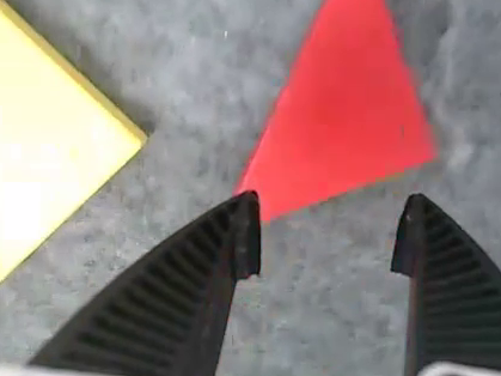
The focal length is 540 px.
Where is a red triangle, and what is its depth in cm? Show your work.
Position in the image: (348, 96)
Edges: (292, 68), (431, 133)
Size in pixels = sqrt((431 - 292)**2 + (133 - 68)**2) = 153 px
Real size ~ 4.8 cm
Distance from the camera = focal length * real size / size in pixels = 540 * 4.8 / 153 = 16.9 cm
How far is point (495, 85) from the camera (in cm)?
16.6
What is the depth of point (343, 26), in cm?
15.9
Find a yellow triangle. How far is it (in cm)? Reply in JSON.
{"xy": [28, 144], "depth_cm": 15.6}
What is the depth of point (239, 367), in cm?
18.2
